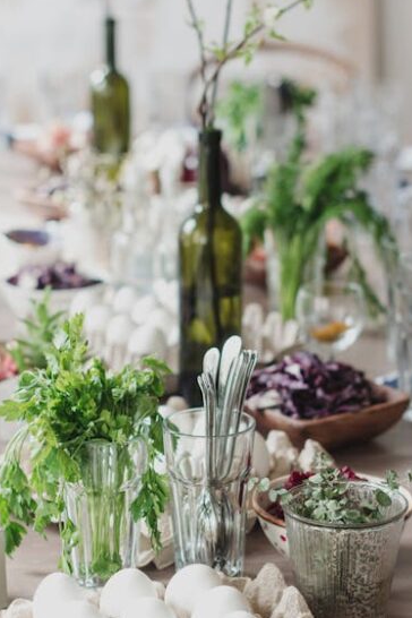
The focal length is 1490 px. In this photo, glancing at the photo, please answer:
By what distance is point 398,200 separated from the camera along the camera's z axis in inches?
122

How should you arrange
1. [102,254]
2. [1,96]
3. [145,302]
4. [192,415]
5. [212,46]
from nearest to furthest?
[192,415], [212,46], [145,302], [102,254], [1,96]

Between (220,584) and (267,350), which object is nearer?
(220,584)

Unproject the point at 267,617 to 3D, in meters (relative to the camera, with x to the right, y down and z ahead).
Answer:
(0.06, 0.28, 1.34)

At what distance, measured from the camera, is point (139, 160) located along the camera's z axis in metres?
3.07

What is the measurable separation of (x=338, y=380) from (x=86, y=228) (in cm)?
94

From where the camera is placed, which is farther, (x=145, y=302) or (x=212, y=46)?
(x=145, y=302)

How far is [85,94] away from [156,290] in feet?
9.98

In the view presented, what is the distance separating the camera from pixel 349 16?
5.29 meters

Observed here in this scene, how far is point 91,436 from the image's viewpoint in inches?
54.3

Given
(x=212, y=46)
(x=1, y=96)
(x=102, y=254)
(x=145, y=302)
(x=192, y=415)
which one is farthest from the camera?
(x=1, y=96)

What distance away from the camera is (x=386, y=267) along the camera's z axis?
2.35 metres

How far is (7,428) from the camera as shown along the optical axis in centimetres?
185

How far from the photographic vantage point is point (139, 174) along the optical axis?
2.96 metres

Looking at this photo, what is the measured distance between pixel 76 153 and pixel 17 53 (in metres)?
1.99

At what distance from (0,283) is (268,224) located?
45 cm

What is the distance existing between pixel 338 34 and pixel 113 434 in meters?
4.12

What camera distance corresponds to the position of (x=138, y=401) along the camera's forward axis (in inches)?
55.1

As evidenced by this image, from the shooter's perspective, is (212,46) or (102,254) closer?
(212,46)

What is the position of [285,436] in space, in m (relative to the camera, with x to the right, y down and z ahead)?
(0.09, 0.15, 1.76)

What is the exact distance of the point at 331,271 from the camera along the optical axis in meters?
2.78

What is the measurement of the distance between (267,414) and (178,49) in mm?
3715

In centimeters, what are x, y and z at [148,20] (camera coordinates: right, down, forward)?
(-20, -102, 532)
